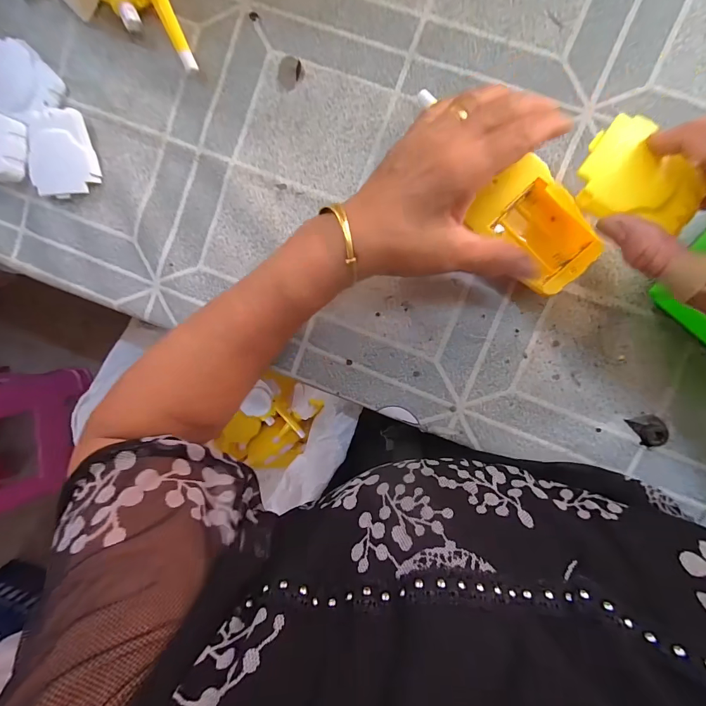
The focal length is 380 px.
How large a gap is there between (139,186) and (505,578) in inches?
14.44

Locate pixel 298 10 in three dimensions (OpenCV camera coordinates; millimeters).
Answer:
(-41, -256, 280)

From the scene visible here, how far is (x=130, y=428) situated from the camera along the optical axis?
0.237m

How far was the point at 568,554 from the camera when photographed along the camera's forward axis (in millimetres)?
185

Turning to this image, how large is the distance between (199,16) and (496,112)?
0.243 meters

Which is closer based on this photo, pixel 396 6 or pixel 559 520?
pixel 559 520

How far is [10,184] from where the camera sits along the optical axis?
12.12 inches

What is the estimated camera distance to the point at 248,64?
0.945ft

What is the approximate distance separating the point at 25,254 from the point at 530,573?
0.436 meters

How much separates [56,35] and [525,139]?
1.191 feet

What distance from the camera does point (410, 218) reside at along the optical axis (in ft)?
0.685

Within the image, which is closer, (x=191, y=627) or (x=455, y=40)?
(x=191, y=627)

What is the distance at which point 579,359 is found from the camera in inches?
11.33

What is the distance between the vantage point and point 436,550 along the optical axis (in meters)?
0.180

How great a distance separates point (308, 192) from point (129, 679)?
0.976 ft

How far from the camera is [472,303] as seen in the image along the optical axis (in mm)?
293

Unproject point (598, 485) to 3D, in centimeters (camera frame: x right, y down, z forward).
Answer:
(18.3, 9.9, 28.0)

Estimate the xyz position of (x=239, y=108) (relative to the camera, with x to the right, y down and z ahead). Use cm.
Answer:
(-8.8, -19.1, 29.3)

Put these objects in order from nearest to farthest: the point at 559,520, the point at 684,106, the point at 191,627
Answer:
the point at 191,627
the point at 559,520
the point at 684,106

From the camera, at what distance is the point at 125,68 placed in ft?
0.966

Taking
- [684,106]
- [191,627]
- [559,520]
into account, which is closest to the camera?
[191,627]

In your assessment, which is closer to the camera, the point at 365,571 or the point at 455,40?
the point at 365,571

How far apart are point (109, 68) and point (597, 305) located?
419 mm
